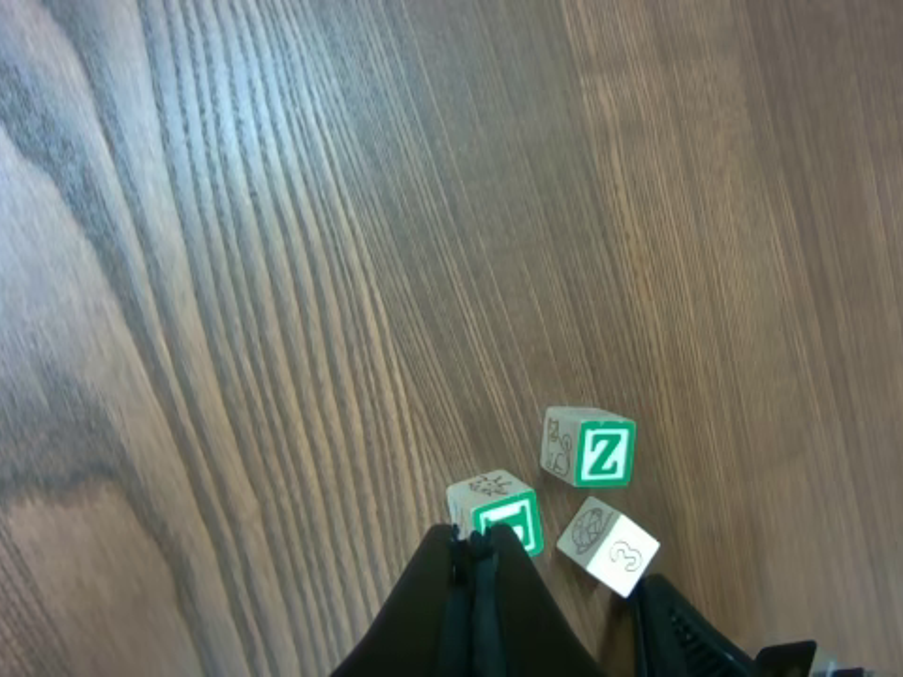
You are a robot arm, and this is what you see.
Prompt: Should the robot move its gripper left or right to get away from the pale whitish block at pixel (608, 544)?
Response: left

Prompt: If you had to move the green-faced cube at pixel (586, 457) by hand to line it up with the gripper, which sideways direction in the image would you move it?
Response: left

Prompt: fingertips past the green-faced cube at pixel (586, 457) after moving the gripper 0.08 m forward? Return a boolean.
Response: false

